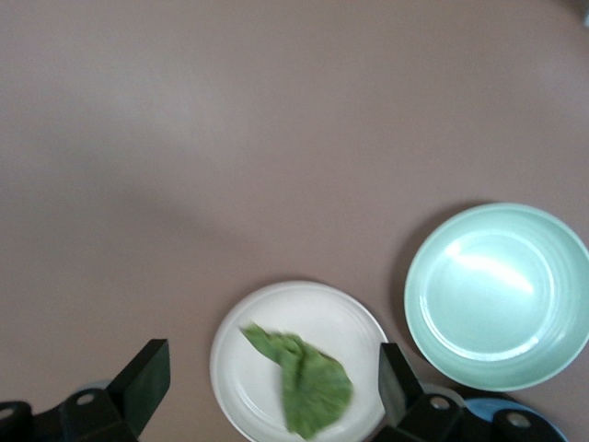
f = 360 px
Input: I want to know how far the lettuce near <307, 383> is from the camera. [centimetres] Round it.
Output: 39 centimeters
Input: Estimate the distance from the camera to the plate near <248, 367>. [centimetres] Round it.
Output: 40 centimeters
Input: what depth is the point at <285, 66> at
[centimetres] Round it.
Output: 39 centimeters
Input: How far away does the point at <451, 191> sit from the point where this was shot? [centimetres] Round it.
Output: 39 centimeters
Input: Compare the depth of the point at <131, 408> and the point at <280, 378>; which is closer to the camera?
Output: the point at <131, 408>
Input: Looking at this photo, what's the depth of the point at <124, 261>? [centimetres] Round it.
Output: 41 centimeters
